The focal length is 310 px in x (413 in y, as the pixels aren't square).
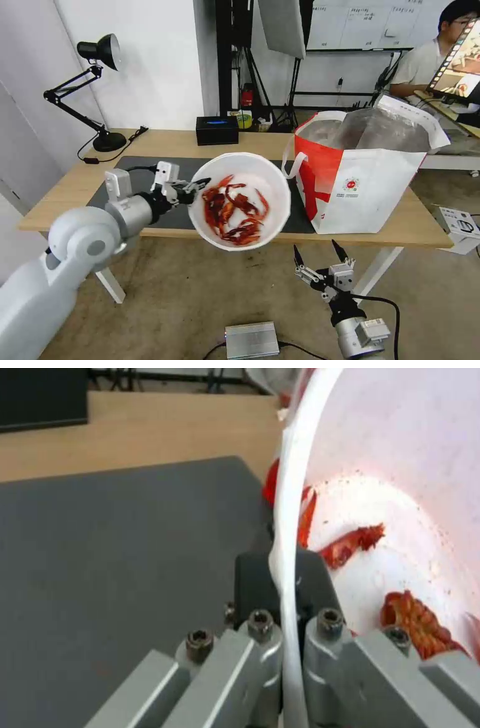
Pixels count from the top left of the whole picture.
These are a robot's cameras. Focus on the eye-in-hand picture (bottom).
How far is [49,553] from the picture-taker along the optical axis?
0.37 meters

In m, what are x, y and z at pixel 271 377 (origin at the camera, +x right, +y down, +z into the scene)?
(0.226, -0.905, 2.142)

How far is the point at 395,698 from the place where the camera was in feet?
0.23

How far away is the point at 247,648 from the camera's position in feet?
0.28

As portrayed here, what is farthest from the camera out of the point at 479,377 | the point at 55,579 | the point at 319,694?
the point at 55,579

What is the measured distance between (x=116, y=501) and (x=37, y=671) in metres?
0.23

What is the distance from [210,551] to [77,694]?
8.79 inches

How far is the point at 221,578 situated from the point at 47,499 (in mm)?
258

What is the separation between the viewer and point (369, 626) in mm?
197

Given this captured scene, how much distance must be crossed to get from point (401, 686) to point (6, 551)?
42.8 centimetres

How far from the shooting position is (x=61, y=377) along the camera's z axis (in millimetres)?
518

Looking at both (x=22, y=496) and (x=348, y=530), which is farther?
(x=22, y=496)

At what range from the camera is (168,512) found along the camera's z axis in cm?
48.7

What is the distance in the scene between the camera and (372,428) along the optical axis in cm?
19.8

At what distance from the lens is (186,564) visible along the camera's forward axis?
426mm

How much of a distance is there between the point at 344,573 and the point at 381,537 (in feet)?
0.12

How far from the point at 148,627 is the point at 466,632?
0.30 meters

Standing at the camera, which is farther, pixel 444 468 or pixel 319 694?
pixel 444 468

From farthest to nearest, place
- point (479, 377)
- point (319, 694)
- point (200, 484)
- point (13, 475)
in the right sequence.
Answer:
point (200, 484)
point (13, 475)
point (479, 377)
point (319, 694)

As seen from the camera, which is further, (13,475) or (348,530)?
(13,475)

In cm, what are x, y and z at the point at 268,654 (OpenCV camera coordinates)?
(0.9, 2.5, 9.4)

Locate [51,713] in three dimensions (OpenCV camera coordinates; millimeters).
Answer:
(-166, 110, 270)

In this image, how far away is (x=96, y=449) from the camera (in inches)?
21.24
